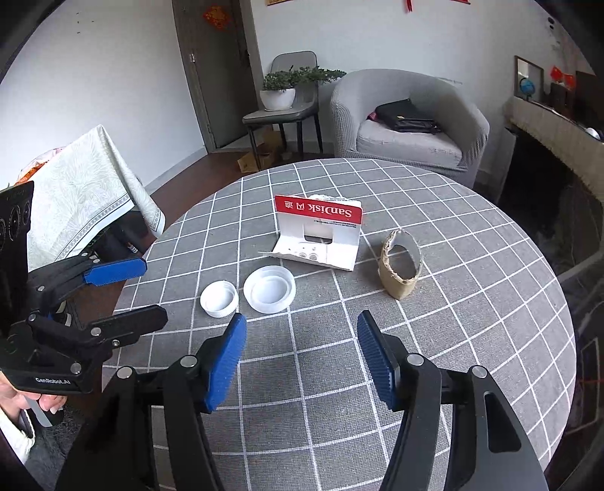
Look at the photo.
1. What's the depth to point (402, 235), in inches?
I'd estimate 7.5 in.
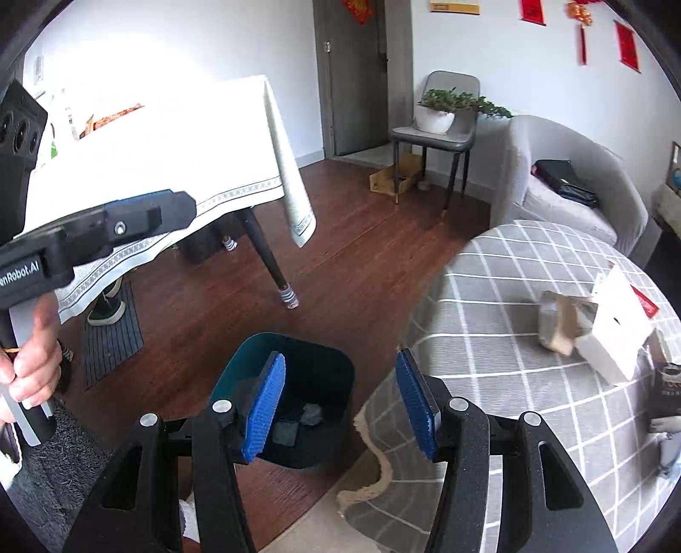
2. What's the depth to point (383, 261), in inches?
I'd estimate 41.8 in.
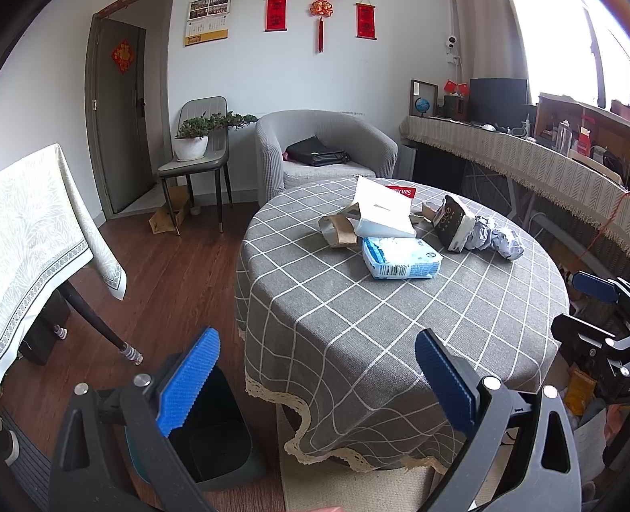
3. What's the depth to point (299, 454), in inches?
I'd estimate 7.9 in.
